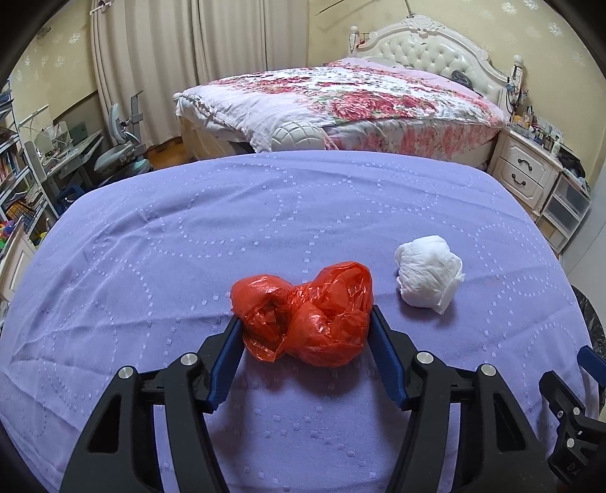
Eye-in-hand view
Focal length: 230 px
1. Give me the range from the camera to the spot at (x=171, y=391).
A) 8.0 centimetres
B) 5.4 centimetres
B
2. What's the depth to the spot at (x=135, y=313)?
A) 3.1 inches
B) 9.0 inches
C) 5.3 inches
C
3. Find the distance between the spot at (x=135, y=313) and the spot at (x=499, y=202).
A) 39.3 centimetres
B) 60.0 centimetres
A
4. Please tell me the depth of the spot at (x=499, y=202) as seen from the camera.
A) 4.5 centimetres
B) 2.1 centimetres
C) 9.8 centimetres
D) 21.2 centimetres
D
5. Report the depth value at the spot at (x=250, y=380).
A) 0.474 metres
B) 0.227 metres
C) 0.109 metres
C
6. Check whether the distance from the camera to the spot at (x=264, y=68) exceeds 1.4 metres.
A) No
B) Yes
B
